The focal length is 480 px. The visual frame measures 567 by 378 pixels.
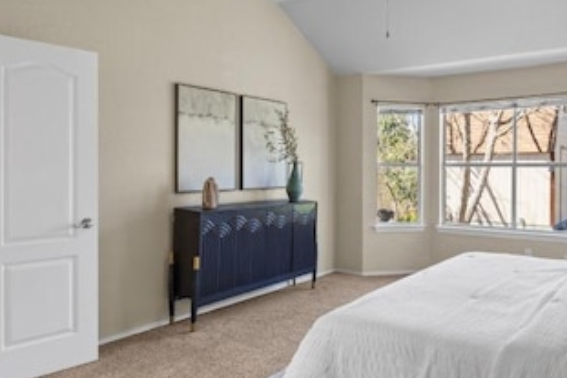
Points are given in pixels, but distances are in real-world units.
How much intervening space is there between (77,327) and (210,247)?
101 centimetres

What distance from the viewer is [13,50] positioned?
10.3ft

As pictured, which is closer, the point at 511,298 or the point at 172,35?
the point at 511,298

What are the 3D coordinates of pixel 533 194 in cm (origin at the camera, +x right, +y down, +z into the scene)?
(284, 6, 496)

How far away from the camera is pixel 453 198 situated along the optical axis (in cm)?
559

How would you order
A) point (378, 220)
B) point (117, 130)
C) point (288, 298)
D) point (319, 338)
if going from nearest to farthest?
point (319, 338) < point (117, 130) < point (288, 298) < point (378, 220)

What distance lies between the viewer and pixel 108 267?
3.81m

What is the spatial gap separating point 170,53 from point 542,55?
3.41 meters

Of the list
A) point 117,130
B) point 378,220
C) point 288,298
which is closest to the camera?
point 117,130

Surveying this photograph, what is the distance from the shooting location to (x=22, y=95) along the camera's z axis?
3.18 metres

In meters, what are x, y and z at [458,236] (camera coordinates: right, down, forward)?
(2.09, 0.56, 5.37)

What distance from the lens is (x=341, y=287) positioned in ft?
16.5

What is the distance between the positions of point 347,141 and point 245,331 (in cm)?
265

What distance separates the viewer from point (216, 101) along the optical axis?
4402 millimetres

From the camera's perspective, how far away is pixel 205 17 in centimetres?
430

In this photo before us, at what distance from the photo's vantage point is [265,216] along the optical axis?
442 cm

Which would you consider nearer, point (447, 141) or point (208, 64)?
point (208, 64)

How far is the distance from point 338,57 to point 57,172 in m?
3.19

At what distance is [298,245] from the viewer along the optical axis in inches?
188

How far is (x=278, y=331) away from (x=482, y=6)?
10.7ft

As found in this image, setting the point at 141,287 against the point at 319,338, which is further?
the point at 141,287

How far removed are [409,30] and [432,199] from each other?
6.84 feet

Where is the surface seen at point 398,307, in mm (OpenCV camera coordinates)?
(546, 546, 2177)
